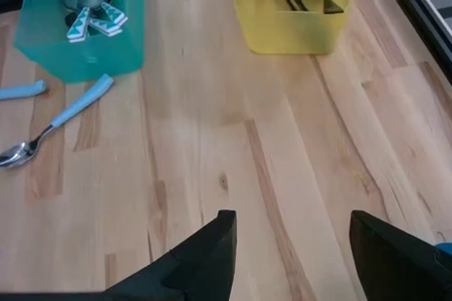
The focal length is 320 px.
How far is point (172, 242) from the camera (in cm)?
30.6
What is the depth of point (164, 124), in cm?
36.5
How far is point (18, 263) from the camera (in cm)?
30.7
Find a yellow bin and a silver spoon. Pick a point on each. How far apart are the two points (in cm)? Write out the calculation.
Yellow bin: pixel (282, 30), depth ~ 36.0 cm
Silver spoon: pixel (16, 156), depth ~ 34.9 cm
Gap in the image plane ~ 33.0 cm
Depth gap = 36.0 - 34.9 = 1.1 cm
Straight-line distance = sqrt(gap in the image plane**2 + depth gap**2) = sqrt(33.0**2 + 1.1**2) = 33.0 cm
